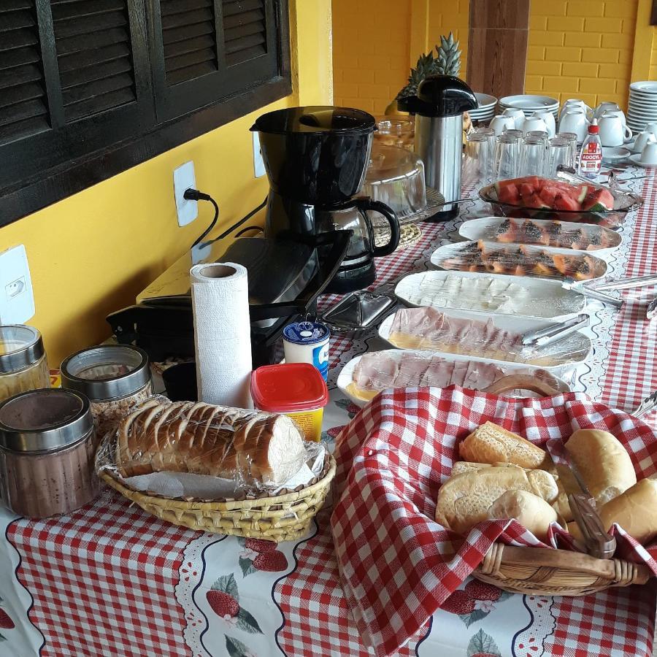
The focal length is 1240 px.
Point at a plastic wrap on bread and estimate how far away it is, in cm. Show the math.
Location: (210, 446)
Endpoints: (105, 439), (322, 452)
Size in pixels = sqrt((322 - 105)^2 + (452 - 439)^2) = 217 px
Real size: about 27.2 cm
Depth = focal length * real size / size in pixels = 1240 * 27.2 / 217 = 155.4 cm
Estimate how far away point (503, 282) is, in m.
2.28
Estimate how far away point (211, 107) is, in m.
2.45
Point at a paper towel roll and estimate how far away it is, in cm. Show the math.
Location: (223, 333)
Endpoints: (217, 263), (227, 405)
Size in pixels = sqrt((227 - 217)^2 + (405 - 263)^2) = 142 px
Real size: about 19.2 cm
Depth = focal length * real size / size in pixels = 1240 * 19.2 / 142 = 167.7 cm
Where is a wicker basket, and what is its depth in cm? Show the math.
Location: (239, 512)
Endpoints: (101, 477), (318, 510)
Size in pixels = sqrt((318 - 101)^2 + (510 - 477)^2) = 219 px
Real size: about 27.1 cm
Depth = focal length * real size / size in pixels = 1240 * 27.1 / 219 = 153.4 cm
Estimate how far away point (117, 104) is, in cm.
207.8
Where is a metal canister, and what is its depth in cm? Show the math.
Location: (441, 133)
Endpoints: (439, 75), (444, 220)
Size in pixels = sqrt((444 - 439)^2 + (220 - 75)^2) = 145 px
Real size: about 32.8 cm
Depth = focal length * real size / size in pixels = 1240 * 32.8 / 145 = 280.5 cm
